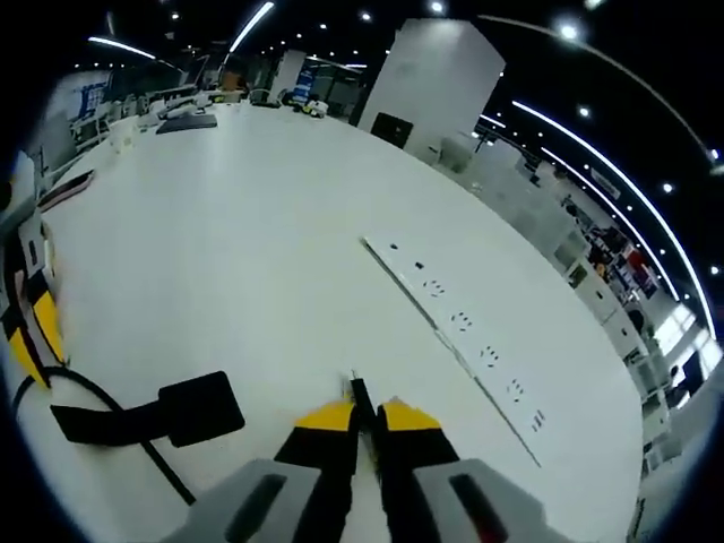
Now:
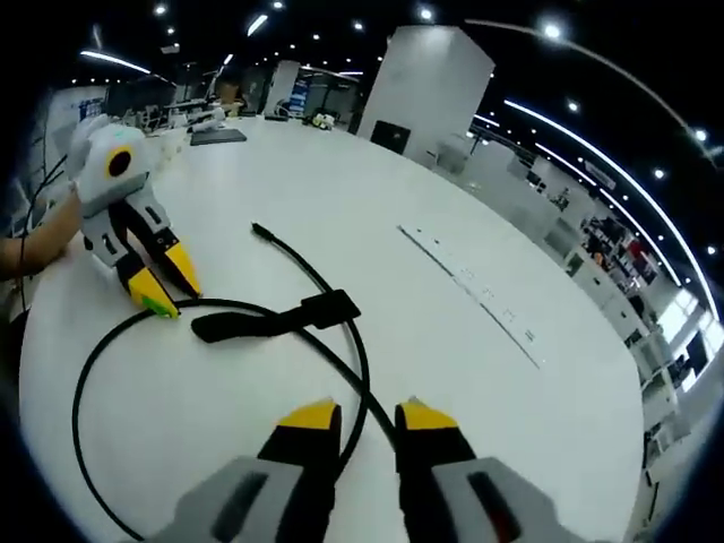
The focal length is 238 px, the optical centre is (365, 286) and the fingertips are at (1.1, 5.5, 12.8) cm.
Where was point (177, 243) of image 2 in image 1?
[45, 292]
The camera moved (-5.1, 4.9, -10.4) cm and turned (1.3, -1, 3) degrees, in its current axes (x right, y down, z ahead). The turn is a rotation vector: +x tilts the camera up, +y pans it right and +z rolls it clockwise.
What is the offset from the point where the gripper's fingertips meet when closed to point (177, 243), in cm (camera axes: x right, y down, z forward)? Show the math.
Match in image 1: (45, 292)
Lens distortion: too large to triangulate
Depth by eye ≈ 15.4 cm
Right of the camera ≈ -16.1 cm
Down from the camera ≈ -3.7 cm
From the fingertips = (right, down, depth) - fingertips = (-16.1, -3.7, 15.4) - (1.1, 5.5, 12.8) = (-17.2, -9.2, 2.6) cm
Between the fingers? no
